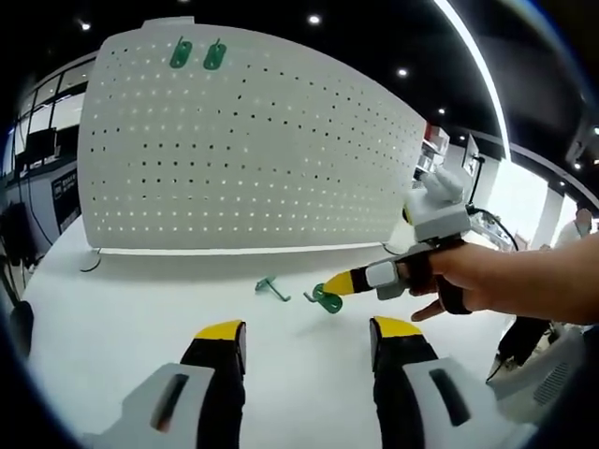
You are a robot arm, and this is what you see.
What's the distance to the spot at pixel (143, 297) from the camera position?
Roughly 18.3 cm.
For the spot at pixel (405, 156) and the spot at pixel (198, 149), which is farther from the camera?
It would be the spot at pixel (405, 156).
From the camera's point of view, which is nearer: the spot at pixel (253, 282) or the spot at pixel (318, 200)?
The spot at pixel (253, 282).
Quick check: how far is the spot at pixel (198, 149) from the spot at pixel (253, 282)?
It comes to 21.0 cm.
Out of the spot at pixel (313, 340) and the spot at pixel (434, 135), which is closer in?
The spot at pixel (313, 340) is closer.
